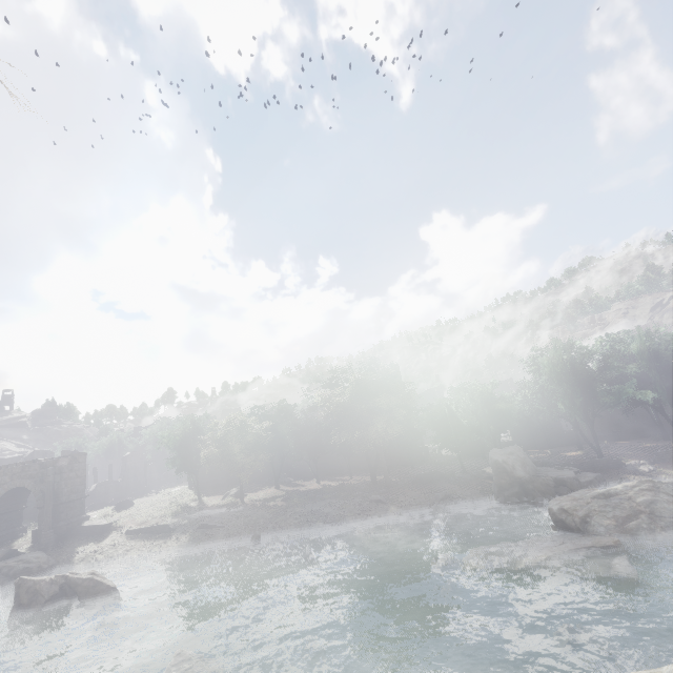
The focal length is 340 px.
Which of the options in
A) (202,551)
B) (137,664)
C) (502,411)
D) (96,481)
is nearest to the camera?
(137,664)

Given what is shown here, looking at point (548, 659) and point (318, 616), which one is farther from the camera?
point (318, 616)

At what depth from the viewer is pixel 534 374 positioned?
3544 cm

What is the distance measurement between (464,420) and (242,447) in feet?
68.7

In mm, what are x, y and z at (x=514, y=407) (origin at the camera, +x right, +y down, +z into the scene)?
(17132, 6823, 32344)

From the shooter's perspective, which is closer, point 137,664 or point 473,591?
point 137,664

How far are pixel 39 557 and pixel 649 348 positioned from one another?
5442 centimetres

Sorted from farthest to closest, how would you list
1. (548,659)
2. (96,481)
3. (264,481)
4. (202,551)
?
(96,481) > (264,481) > (202,551) > (548,659)

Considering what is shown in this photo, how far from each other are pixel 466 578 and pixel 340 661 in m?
8.11

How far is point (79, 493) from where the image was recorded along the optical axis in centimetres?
2950

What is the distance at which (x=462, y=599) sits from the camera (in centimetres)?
1522

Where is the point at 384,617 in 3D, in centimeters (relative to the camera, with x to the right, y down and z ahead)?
(212, 1246, 1491)

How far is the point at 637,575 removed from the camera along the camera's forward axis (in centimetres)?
1408

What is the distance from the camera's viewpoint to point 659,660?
10.7 meters

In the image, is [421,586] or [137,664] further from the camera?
[421,586]

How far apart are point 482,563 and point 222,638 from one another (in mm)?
12709

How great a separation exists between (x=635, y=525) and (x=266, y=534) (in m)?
22.2

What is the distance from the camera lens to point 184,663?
1166 centimetres

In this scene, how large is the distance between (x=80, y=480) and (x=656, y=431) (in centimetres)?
6457

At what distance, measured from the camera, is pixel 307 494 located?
105 feet

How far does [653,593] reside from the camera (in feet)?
46.2

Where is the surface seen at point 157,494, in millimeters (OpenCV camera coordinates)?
(-23061, 20356, 43281)

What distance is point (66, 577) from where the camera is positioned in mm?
17781
